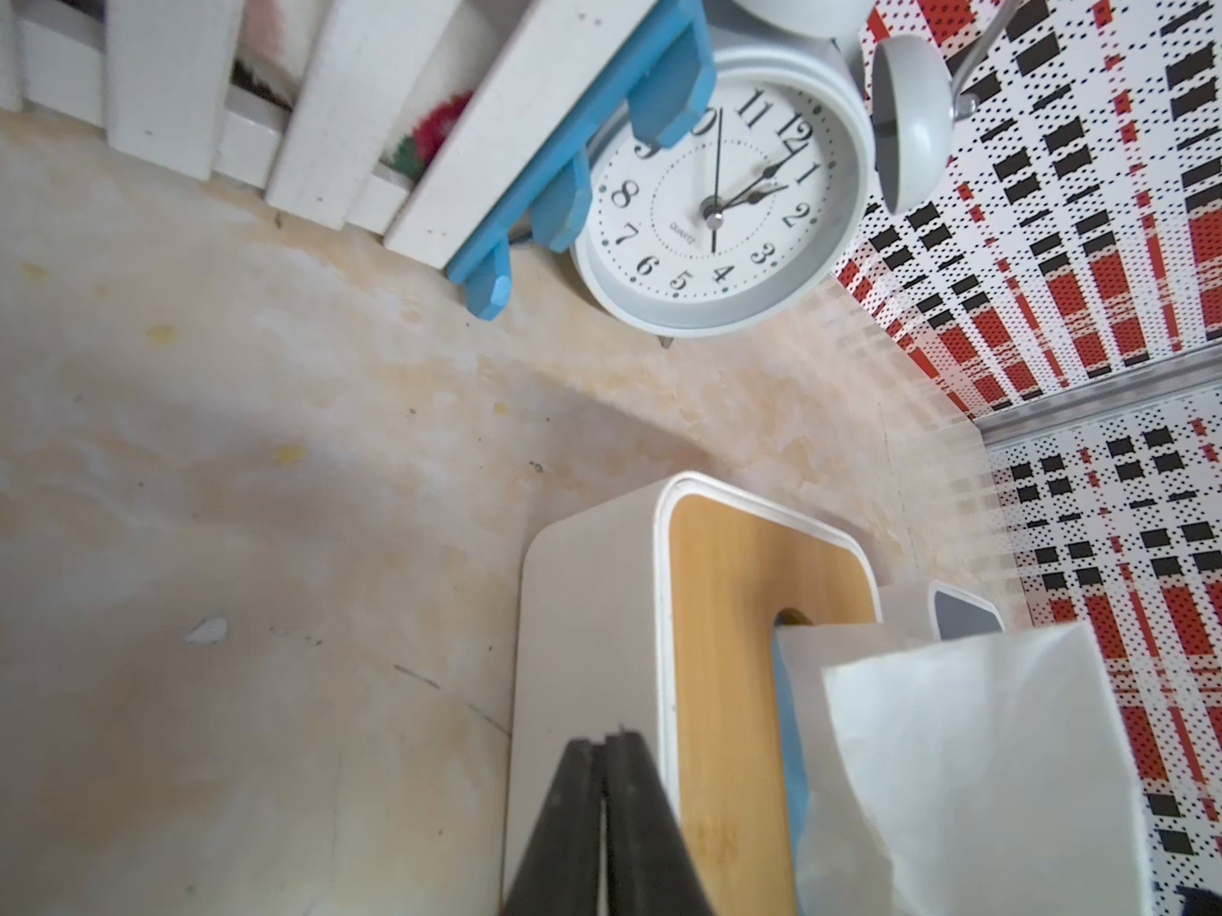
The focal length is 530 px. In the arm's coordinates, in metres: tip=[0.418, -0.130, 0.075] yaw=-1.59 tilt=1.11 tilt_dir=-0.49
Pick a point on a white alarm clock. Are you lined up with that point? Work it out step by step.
White alarm clock: pixel (726, 218)
Going straight down, the gripper lands at: (435, 761)
Offset right in the image ~ 0.053 m
Offset up in the image ~ 0.164 m
Image right, in the arm's axes = (cos(yaw), sin(yaw)) = (cos(-1.59), sin(-1.59)) = (-0.019, -1.000)
Image up, in the arm's axes = (-sin(yaw), cos(yaw)) = (1.000, -0.019)
Move = offset right * image right + offset up * image up = 0.053 * (-0.019, -1.000) + 0.164 * (1.000, -0.019) = (0.163, -0.056) m
New position = tip + move = (0.418, -0.130) + (0.163, -0.056) = (0.581, -0.186) m
Distance to move = sqrt(0.163**2 + (-0.056)**2) = 0.172 m
Lined up (within 0.02 m)? 0.172 >= 0.02, so no
